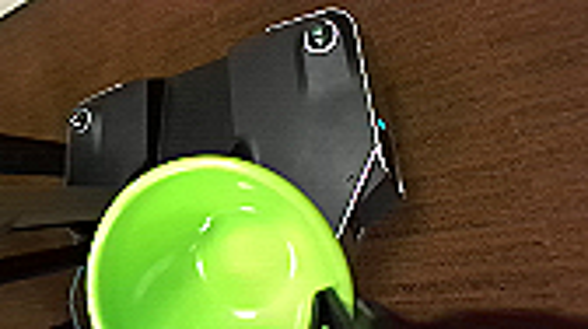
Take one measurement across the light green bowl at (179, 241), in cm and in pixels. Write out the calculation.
Physical size ≈ 11.4 cm
Opposite edges: (92, 241), (334, 241)
Size in the image = 334 - 92 = 242 px
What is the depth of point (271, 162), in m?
0.49
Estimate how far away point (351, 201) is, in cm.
42.7
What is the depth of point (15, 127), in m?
1.18
